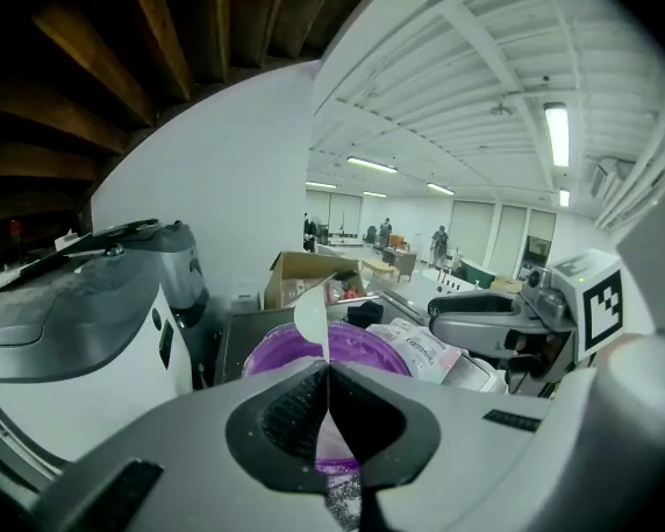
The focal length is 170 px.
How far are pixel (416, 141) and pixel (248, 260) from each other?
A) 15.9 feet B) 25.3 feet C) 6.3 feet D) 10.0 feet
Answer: D
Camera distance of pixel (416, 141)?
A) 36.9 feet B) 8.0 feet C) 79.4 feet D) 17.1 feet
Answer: B
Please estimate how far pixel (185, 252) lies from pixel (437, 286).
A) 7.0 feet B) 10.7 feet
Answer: B
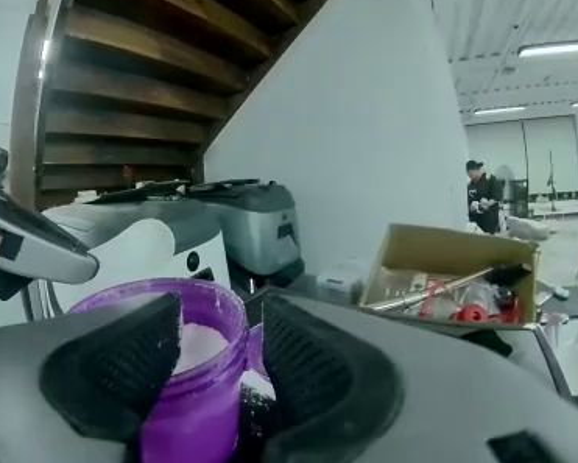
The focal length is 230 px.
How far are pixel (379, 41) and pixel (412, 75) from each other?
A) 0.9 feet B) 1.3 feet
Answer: A
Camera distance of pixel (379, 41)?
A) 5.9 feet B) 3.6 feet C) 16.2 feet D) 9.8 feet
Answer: B
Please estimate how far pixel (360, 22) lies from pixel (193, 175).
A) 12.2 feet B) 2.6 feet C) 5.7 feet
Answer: C
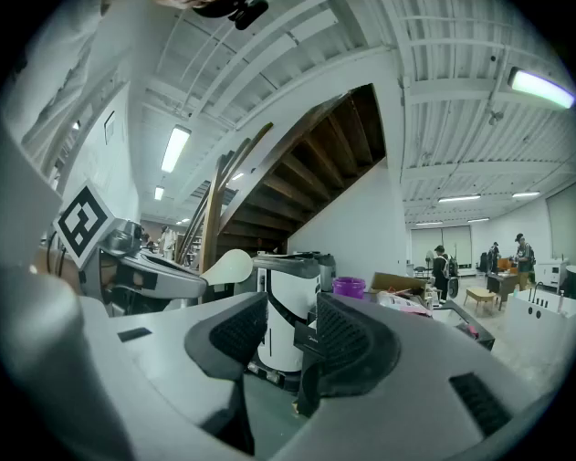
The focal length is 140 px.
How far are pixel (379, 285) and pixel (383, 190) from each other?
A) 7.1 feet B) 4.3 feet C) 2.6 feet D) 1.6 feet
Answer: B
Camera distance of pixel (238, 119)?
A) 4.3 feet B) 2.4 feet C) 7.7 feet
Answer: A
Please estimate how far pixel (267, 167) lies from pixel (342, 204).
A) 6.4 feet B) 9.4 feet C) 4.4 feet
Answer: C
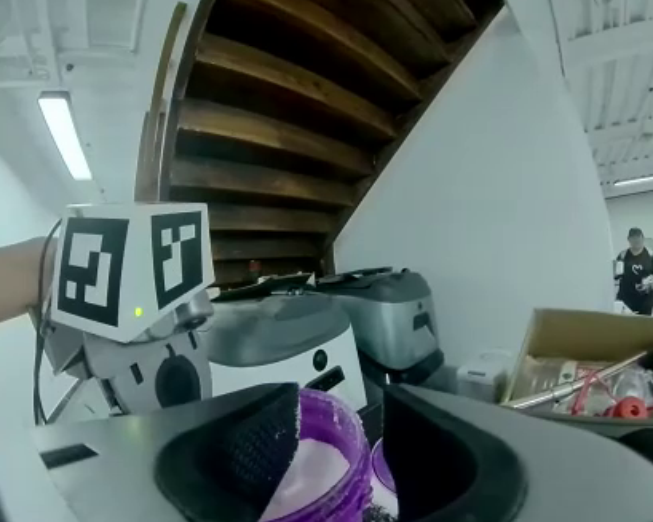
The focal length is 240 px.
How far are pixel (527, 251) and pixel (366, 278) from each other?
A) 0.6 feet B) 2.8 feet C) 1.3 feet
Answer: B
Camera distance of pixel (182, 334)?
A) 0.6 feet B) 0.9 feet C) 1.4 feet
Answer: A
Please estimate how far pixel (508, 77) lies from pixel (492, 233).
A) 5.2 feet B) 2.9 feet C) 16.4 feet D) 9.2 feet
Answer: B
